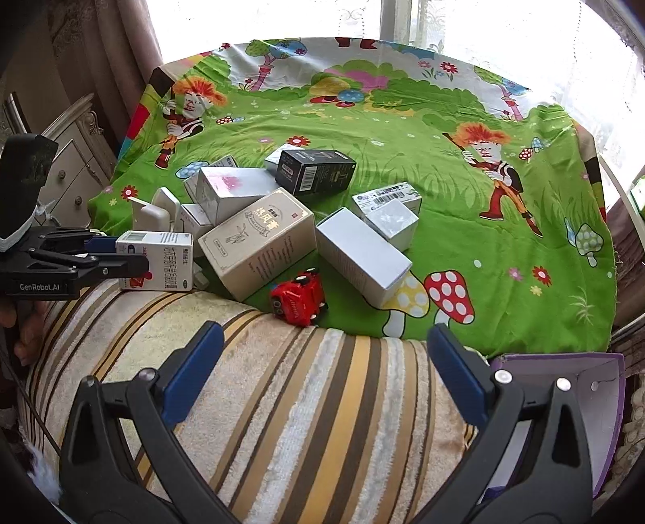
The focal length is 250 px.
Does the spot at (x=262, y=135) appear closer to the camera than the spot at (x=456, y=254) in this picture?
[A] No [B] Yes
A
Give an estimate of the distance between the spot at (x=262, y=135) and the spot at (x=281, y=205).
[A] 24.2 centimeters [B] 3.1 centimeters [C] 12.2 centimeters [D] 6.1 centimeters
A
Checking: how far is the spot at (x=338, y=246) from my camera right now?
[A] 31.2 centimeters [B] 20.4 centimeters [C] 13.4 centimeters
B
Work out how far the spot at (x=400, y=81) is from the camera's viewpoint.
[A] 44.2 centimeters [B] 28.4 centimeters
A
